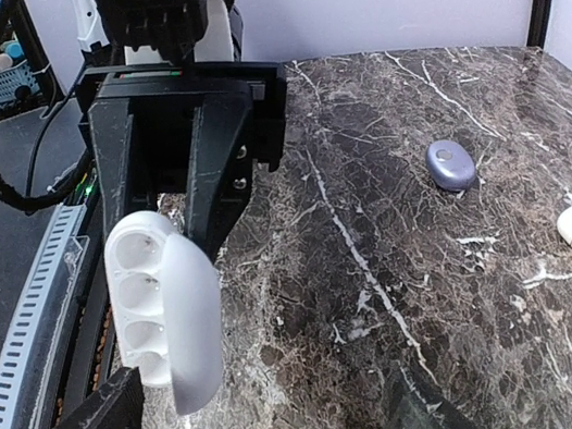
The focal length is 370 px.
Q1. From the middle of the image, which direction, left or right, should a sideways sweep go so that it reaches the border having never met the small white rounded case at pixel (162, 280)?
A1. right

Q2. In which direction, right or left, would the small white rounded case at pixel (162, 280) travel across the frame if it were taken away from the middle?
A2. left

